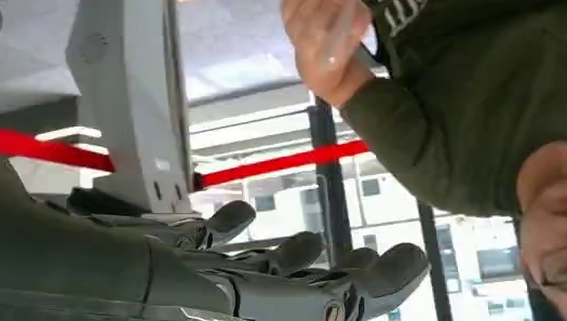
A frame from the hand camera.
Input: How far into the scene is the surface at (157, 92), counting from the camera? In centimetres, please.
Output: Around 137.4 cm
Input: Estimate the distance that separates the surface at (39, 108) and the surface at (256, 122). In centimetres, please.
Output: Around 149.7 cm
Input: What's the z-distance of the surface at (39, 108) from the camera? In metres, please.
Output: Around 2.956 m
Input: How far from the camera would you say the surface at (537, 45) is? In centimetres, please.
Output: Around 63.6 cm
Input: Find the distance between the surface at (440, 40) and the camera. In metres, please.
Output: Around 0.693 m
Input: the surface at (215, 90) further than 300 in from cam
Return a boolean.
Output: False
